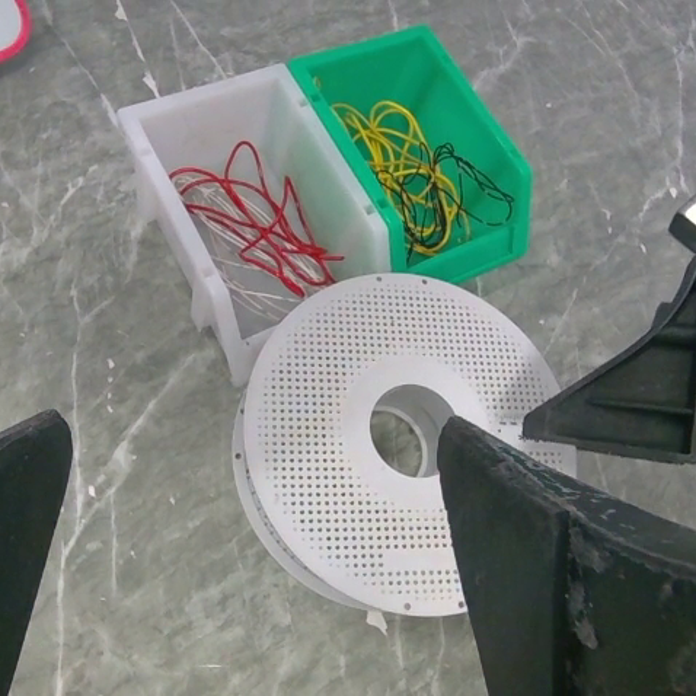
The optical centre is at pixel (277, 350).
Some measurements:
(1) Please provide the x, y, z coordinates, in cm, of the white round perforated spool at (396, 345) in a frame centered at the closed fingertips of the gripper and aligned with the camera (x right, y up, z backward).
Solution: 7.7, 2.0, -22.8
